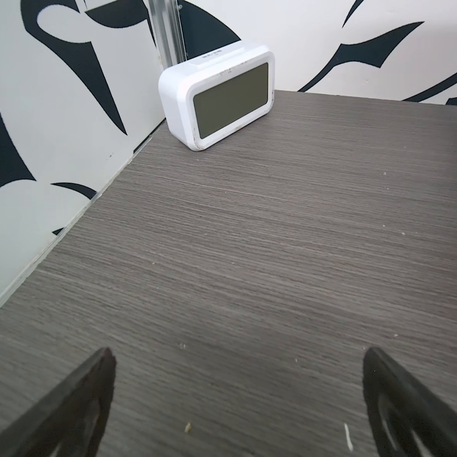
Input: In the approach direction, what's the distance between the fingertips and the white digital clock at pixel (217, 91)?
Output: approximately 9.3 in
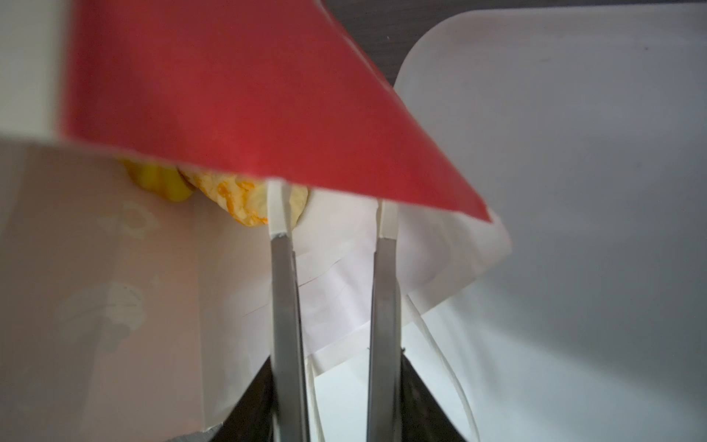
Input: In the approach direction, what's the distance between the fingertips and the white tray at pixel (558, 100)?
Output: approximately 3.2 in
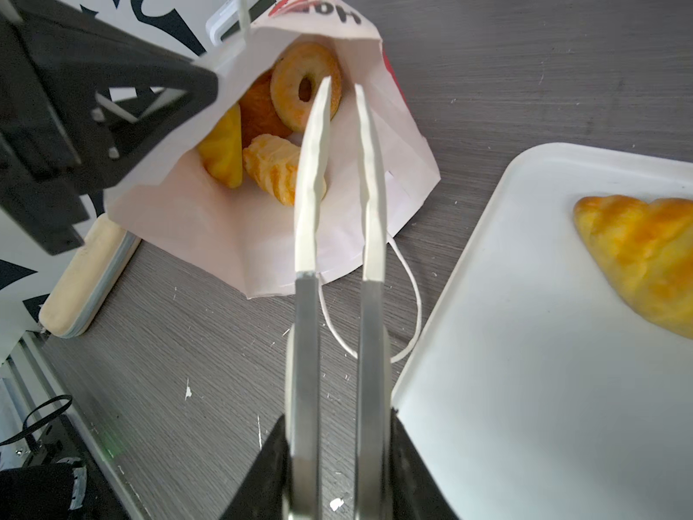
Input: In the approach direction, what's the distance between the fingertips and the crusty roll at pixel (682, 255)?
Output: approximately 3.2 in
